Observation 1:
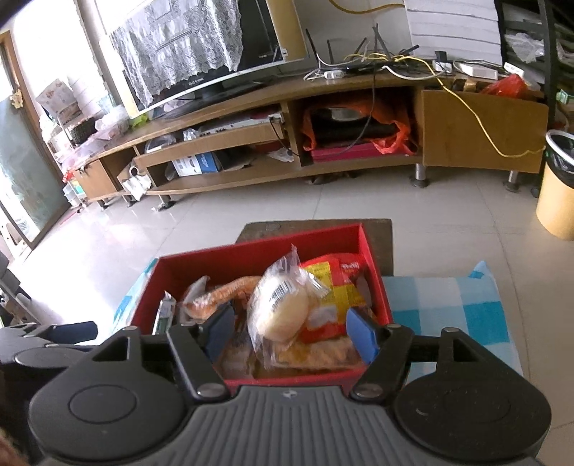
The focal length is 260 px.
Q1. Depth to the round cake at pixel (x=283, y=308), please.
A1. roughly 8.5 inches

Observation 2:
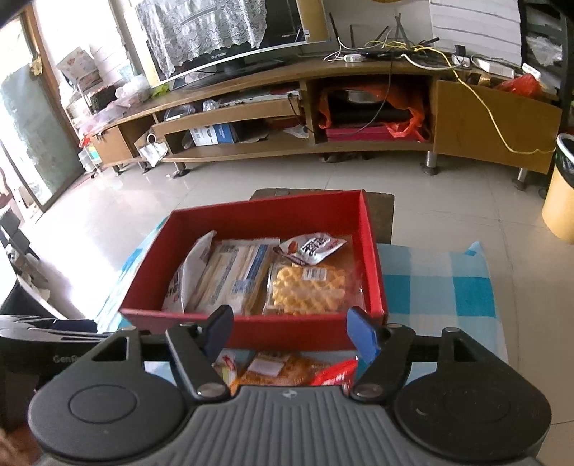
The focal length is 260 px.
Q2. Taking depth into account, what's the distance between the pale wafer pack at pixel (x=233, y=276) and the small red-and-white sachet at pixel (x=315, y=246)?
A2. roughly 4.3 inches

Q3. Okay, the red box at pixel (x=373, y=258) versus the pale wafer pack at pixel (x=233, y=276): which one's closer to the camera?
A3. the red box

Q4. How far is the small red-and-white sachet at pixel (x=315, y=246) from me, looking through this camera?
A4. roughly 13.2 inches

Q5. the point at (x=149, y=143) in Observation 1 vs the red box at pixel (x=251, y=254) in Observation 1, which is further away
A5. the point at (x=149, y=143) in Observation 1

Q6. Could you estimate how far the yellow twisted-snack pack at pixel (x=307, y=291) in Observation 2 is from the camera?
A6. roughly 11.1 inches

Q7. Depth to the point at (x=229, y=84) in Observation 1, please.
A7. roughly 38.5 inches

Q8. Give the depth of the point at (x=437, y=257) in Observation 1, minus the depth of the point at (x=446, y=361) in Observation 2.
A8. 22.2 inches

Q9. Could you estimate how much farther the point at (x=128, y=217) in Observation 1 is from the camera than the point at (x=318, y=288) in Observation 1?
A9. roughly 41.9 inches

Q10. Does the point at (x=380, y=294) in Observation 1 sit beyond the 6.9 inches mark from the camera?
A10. yes

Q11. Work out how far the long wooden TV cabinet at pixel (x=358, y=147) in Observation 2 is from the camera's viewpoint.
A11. roughly 31.8 inches

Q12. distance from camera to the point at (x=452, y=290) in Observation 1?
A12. roughly 10.9 inches

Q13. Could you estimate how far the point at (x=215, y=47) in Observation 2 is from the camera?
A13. roughly 32.5 inches

